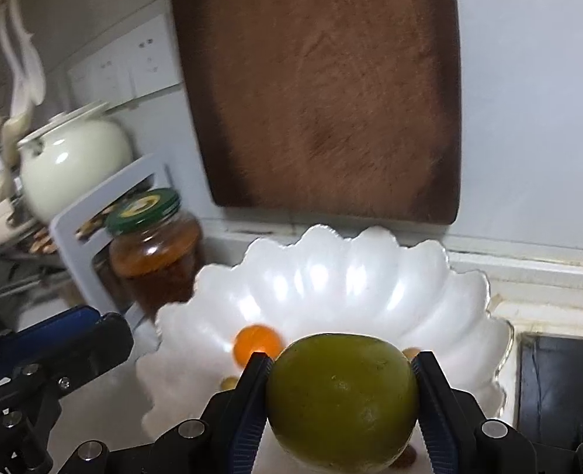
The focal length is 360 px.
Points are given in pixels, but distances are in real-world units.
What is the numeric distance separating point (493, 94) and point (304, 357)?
0.859 feet

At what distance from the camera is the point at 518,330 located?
278 mm

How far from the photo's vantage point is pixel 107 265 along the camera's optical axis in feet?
1.182

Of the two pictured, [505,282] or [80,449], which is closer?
[80,449]

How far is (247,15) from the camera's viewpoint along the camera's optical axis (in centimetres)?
27.4

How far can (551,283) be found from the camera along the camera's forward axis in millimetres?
283

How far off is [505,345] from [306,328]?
0.188 meters

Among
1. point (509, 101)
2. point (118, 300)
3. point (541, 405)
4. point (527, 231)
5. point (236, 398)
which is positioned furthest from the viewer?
point (118, 300)

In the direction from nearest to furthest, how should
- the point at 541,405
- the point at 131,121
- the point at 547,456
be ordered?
the point at 547,456, the point at 541,405, the point at 131,121

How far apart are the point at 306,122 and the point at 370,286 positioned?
16.8 centimetres

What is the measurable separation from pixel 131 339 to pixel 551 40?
336 mm

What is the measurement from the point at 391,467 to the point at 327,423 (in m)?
0.154

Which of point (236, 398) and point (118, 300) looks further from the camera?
point (118, 300)

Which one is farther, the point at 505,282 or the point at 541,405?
the point at 505,282

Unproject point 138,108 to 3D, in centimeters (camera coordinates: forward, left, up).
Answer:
(43.2, 20.9, 17.3)

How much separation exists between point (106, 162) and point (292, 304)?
27.4 cm

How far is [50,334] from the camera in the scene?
125 millimetres

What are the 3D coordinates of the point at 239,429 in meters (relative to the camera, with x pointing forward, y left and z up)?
(0.079, 0.014, -0.046)

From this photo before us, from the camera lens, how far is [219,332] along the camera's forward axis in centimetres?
33.0

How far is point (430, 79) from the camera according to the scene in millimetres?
235

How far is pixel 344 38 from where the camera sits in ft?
0.821

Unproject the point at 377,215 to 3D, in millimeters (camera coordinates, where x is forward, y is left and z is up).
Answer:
(317, -76, 20)

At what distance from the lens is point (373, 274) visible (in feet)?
1.141
